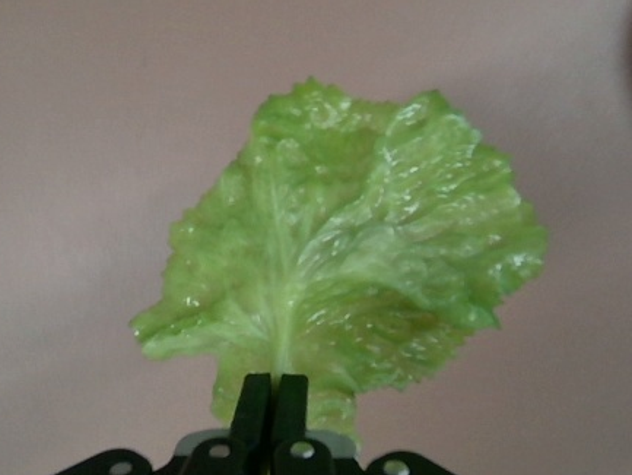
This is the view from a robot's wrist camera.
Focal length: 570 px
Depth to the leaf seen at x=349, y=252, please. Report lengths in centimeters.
Along the camera's viewing axis, the leaf seen at x=349, y=252 is 17.7 cm out.
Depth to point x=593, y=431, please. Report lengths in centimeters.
Along the camera's viewing axis, point x=593, y=431 is 42.1 cm out.
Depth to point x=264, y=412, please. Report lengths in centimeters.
Along the camera's viewing axis, point x=264, y=412 is 14.1 cm out.
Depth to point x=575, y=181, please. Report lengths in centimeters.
Along the camera's viewing axis, point x=575, y=181 is 39.9 cm out.
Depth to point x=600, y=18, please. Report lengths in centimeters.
Along the camera's viewing axis, point x=600, y=18 is 38.6 cm out.
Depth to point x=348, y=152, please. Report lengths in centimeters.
Along the camera's viewing axis, point x=348, y=152 is 18.5 cm out.
